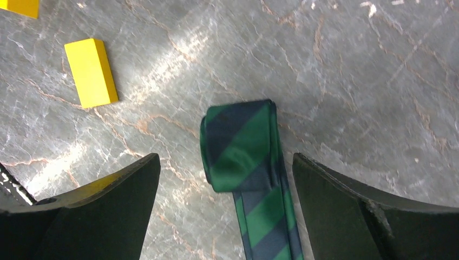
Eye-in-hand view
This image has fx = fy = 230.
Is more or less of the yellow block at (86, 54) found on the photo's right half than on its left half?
Less

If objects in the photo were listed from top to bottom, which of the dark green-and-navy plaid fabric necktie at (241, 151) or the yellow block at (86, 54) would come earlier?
The yellow block

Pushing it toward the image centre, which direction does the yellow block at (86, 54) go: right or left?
Right

